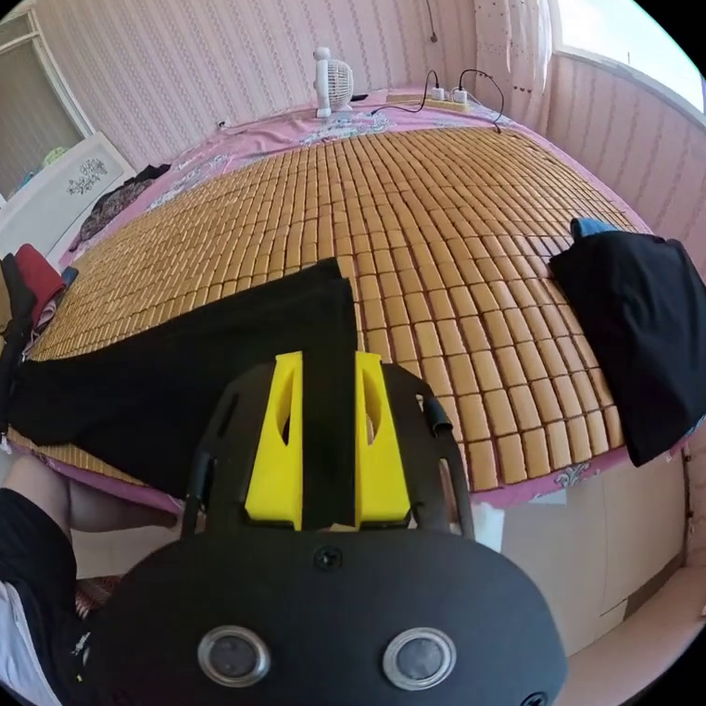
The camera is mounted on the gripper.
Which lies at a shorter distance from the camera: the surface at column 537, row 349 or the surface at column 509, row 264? the surface at column 537, row 349
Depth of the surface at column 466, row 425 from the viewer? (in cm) 22.3 centimetres
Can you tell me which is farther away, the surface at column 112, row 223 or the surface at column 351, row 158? the surface at column 112, row 223
